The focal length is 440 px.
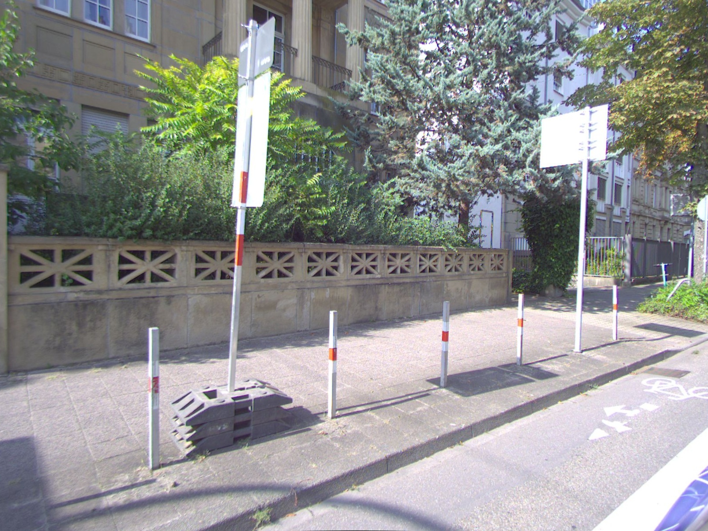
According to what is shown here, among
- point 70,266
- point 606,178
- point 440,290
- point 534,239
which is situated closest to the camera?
point 70,266

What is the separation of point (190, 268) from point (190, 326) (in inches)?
28.3

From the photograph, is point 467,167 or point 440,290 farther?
point 440,290

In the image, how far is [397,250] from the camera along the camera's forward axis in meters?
8.46

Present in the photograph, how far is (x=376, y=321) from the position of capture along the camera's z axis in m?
7.96

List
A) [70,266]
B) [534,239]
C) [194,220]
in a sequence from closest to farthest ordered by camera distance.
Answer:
[70,266], [194,220], [534,239]

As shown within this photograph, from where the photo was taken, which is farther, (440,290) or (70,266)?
(440,290)

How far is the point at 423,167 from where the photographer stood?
930 centimetres

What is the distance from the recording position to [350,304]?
302 inches

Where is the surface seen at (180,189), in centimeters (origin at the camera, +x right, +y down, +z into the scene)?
(-220, -93, 559)

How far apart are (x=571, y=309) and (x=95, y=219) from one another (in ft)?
33.1

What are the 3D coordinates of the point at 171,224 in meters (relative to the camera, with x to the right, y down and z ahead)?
(-2.27, -0.49, 5.49)

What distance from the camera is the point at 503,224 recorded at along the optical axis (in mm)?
23086

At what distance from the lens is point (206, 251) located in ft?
20.6

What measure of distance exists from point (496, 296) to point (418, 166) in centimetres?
391

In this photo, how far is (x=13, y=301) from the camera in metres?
4.53

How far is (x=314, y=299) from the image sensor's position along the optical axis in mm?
7129

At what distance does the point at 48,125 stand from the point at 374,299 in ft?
17.5

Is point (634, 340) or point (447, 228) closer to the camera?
point (634, 340)

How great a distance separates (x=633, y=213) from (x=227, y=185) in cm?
4010

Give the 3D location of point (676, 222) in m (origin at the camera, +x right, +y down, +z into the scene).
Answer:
(34.69, -4.41, 46.99)

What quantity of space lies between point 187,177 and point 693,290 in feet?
39.0

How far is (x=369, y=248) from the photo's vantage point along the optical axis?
7970 mm
